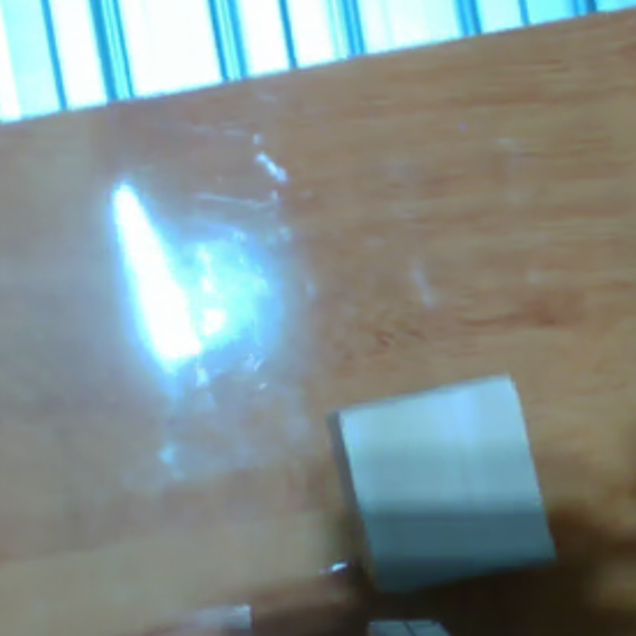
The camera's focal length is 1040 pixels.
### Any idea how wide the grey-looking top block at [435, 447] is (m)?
About 0.060 m.

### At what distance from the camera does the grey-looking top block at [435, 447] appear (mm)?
I'd say 343 mm.

